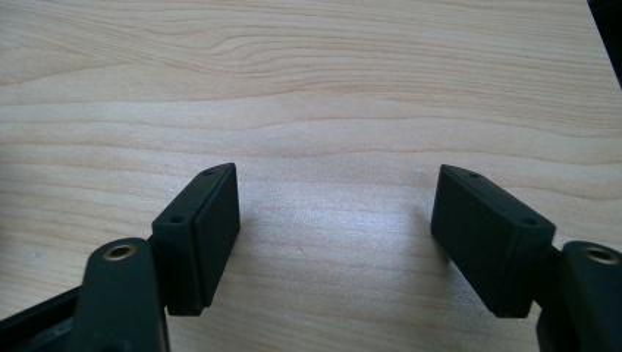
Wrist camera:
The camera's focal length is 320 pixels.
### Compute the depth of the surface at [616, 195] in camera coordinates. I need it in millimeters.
112 mm from the camera.

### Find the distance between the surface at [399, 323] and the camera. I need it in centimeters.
The depth is 9.2 cm.

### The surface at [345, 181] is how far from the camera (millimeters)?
Roughly 114 mm from the viewpoint.

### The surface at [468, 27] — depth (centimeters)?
15.5 cm, roughly.

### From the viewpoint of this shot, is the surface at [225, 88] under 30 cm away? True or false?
true

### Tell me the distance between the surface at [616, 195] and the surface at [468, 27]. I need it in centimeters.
Around 9.6 cm, point to point.

